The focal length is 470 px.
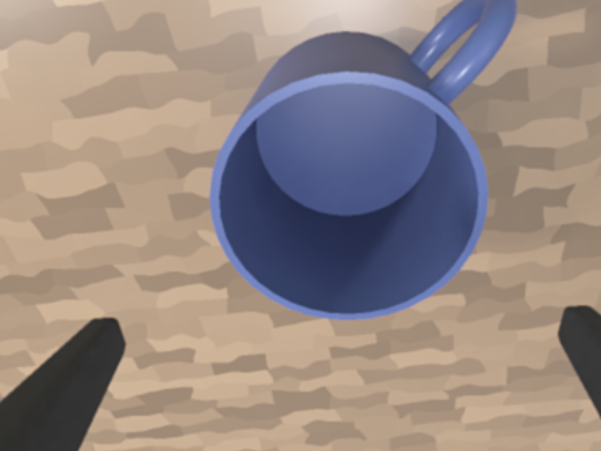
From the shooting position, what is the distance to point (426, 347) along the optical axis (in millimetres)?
288

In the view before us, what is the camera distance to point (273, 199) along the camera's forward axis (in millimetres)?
221

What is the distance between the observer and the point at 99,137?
0.772 ft

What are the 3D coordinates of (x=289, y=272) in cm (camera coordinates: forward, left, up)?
(18.8, 0.4, -1.9)

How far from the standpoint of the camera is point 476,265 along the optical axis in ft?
0.836

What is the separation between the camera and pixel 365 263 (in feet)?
0.658

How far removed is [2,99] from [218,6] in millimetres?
113

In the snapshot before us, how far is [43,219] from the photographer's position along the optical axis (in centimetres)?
26.1

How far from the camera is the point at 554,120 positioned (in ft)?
0.697

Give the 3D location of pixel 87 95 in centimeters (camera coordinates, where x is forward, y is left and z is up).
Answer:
(22.5, 9.8, 6.0)

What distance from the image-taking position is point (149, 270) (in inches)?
10.76

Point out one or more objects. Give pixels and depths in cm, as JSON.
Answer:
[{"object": "mug", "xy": [359, 168], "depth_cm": 22.8}]
